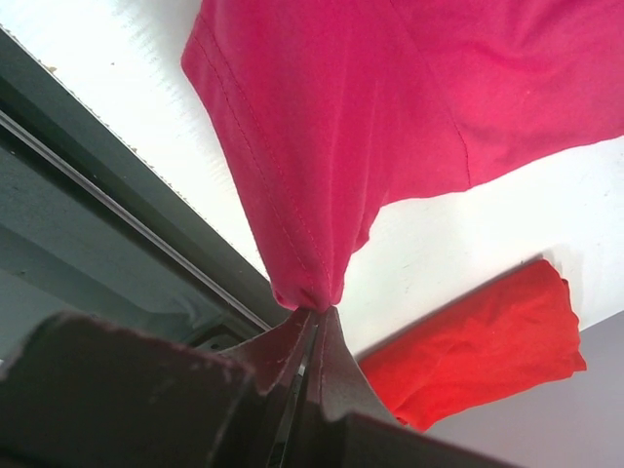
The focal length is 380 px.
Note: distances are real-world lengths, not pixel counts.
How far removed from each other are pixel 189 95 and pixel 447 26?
0.106 meters

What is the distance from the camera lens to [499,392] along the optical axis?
36.4 centimetres

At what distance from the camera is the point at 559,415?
47.7 cm

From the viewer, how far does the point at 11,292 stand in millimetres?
178

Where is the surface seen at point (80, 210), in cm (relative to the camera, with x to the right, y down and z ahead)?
(-10.1, -1.3, 16.4)

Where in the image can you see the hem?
(259, 203)

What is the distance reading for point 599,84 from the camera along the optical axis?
0.596 feet

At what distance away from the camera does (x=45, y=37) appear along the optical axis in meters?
0.130

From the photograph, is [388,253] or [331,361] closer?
[331,361]

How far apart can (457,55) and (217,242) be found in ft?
0.483

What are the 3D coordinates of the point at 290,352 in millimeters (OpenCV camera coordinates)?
(-5, 25, 84)

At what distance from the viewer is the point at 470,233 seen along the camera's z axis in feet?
0.826

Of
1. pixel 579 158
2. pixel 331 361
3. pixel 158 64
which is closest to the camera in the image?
pixel 331 361

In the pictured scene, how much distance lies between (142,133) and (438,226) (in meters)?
0.174

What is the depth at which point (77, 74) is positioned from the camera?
0.140 meters

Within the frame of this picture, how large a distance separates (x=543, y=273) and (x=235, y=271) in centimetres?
22.6

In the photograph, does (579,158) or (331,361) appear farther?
(579,158)

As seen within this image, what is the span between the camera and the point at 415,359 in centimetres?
30.6
